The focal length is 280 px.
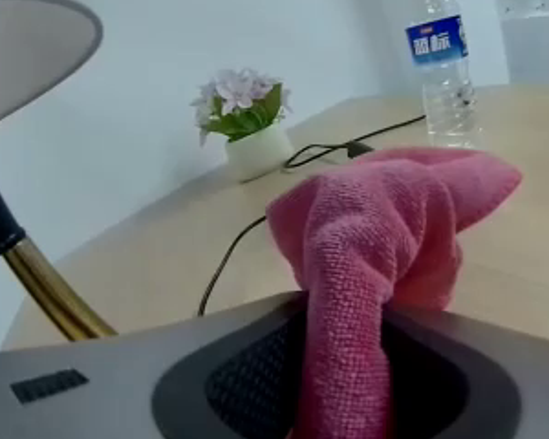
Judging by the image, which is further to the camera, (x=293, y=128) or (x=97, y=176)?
(x=293, y=128)

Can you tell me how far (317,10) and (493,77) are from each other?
827mm

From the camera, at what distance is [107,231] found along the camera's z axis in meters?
0.648

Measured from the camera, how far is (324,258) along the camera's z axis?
0.086m

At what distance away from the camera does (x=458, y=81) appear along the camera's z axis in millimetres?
218

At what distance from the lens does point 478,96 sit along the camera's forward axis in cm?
39.3

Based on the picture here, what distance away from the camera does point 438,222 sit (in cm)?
9.3

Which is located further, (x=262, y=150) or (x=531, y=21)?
(x=531, y=21)

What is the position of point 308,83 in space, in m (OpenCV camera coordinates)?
(0.092, -0.417, 0.775)

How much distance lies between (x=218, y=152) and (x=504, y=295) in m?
0.703

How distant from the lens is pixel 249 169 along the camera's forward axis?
51.6 cm

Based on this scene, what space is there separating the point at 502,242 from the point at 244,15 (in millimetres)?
793

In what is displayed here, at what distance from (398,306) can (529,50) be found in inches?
63.79

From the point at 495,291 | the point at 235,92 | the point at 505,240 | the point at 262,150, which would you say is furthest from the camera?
the point at 262,150

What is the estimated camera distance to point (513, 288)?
13.4 cm

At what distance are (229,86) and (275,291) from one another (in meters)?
0.342

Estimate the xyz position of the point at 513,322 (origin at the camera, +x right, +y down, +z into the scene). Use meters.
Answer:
(0.130, 0.068, 0.120)

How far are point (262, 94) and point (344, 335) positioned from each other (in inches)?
17.61

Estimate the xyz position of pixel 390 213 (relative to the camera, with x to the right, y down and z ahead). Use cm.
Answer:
(4.0, -0.1, 9.0)

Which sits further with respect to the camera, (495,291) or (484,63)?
(484,63)

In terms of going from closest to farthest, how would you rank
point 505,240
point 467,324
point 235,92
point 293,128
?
point 467,324
point 505,240
point 235,92
point 293,128

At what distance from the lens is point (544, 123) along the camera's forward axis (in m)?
0.232

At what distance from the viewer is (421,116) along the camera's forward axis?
43.4 centimetres
